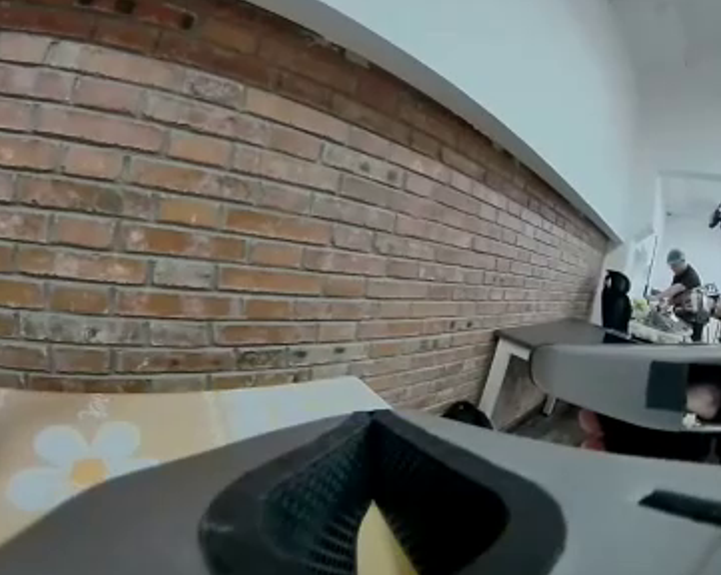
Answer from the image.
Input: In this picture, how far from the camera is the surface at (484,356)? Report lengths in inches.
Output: ~50.5 in
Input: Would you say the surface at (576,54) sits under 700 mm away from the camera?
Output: no
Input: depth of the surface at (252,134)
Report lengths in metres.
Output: ~0.540 m
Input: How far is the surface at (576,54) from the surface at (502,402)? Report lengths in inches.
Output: ~72.1 in
